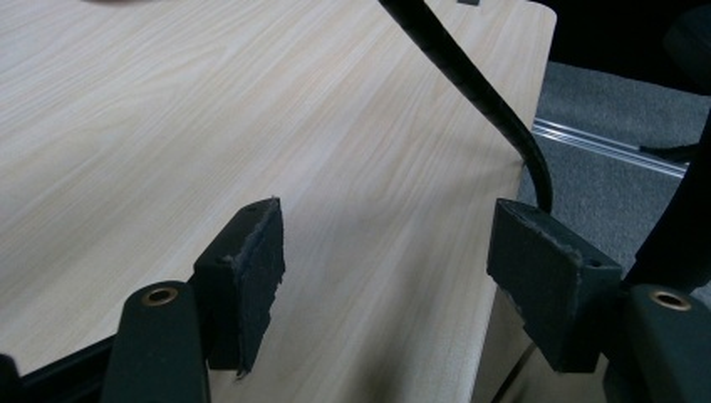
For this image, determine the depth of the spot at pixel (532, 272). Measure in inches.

3.3

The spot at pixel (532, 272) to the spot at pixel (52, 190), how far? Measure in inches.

9.1

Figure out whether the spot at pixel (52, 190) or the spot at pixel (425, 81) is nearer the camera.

spot at pixel (52, 190)

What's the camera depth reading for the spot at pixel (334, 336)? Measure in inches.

6.0

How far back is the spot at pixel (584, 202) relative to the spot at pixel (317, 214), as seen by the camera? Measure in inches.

32.6

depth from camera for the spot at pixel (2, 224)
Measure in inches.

7.1

